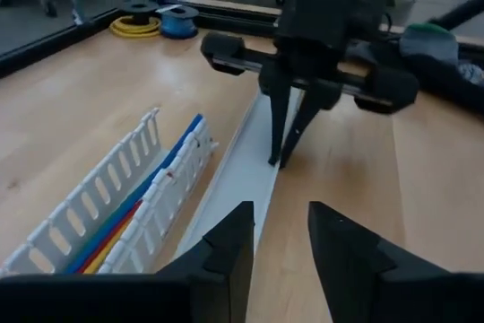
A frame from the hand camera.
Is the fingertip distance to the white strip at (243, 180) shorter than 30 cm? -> yes
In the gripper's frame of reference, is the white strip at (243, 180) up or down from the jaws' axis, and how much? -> 4.5 cm down
